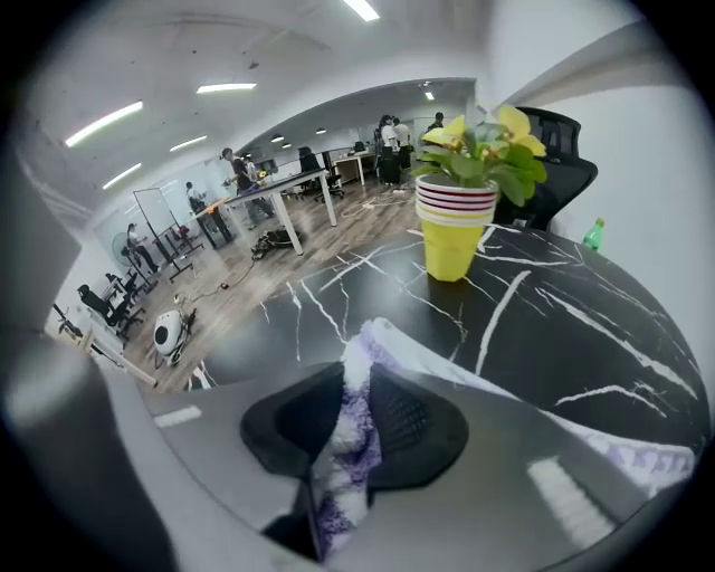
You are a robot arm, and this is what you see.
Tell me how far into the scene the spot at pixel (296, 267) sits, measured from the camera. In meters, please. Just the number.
1.612

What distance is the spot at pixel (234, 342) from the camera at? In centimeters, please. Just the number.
16.7

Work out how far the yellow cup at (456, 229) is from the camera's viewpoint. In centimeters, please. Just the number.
13.0

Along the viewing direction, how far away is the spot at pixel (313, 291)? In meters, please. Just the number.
0.211

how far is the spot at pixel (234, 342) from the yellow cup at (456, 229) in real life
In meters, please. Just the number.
0.265

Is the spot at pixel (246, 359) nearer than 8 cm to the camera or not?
No

